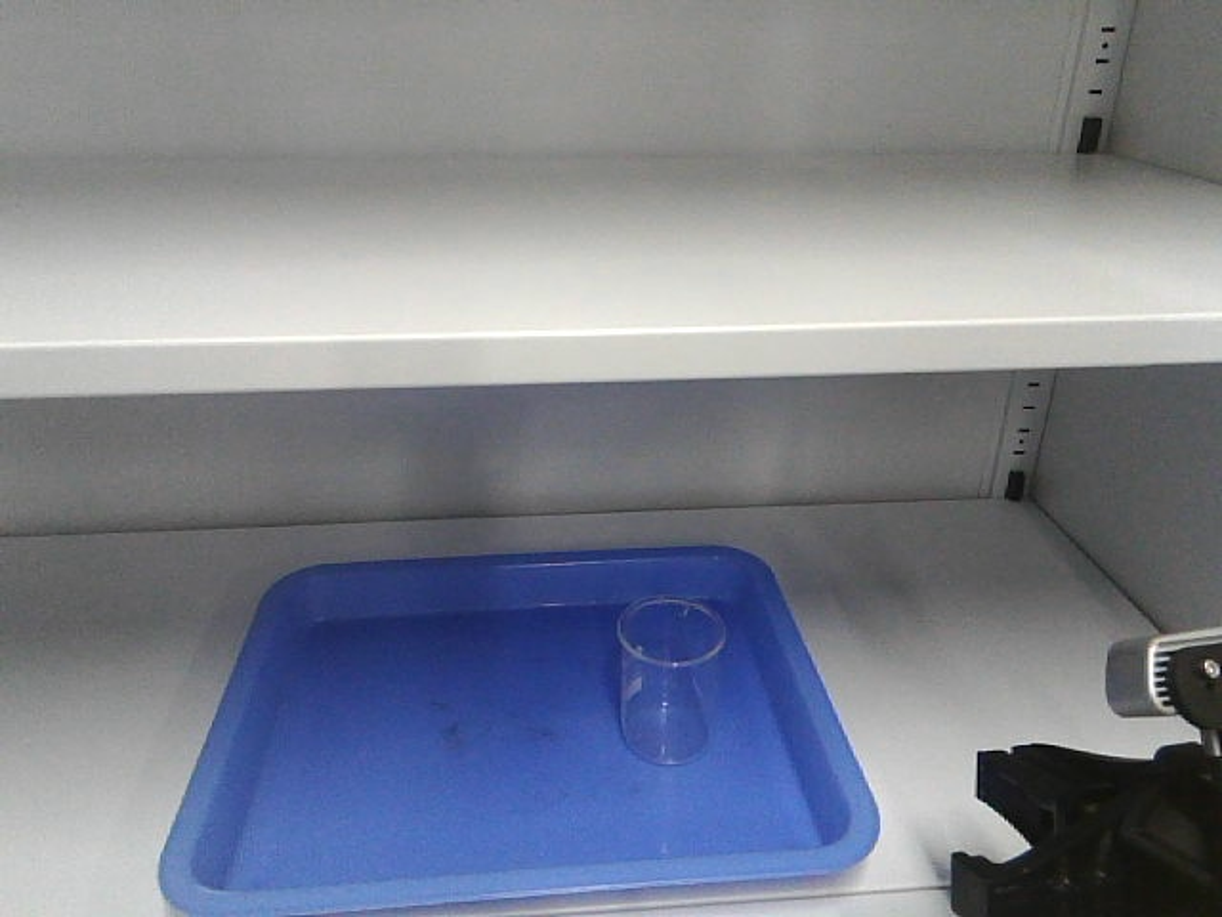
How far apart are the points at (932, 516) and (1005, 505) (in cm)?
6.8
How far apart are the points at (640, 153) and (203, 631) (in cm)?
43.8
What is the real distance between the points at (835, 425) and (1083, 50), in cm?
31.0
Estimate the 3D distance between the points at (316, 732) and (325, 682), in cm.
4.3
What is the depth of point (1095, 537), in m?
0.70
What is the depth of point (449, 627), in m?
0.62
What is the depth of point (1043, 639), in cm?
61.9
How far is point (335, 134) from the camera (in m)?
0.63
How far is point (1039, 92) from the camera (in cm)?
66.0
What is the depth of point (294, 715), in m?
0.55
